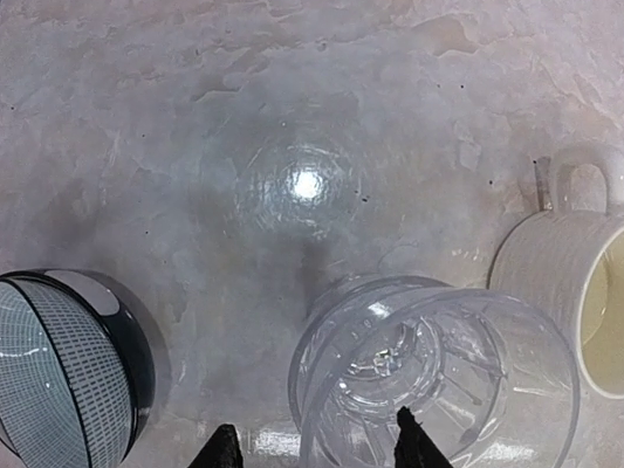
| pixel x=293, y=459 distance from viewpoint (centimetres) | 23 |
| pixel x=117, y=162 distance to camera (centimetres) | 23 |
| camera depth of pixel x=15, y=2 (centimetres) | 22 |
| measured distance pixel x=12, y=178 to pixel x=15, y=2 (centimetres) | 14 |
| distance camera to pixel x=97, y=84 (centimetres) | 22 |
